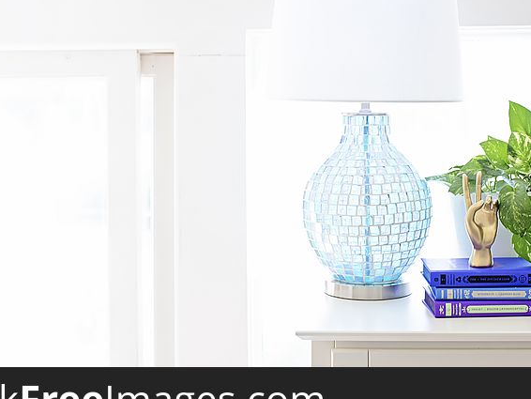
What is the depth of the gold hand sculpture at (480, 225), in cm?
122.7
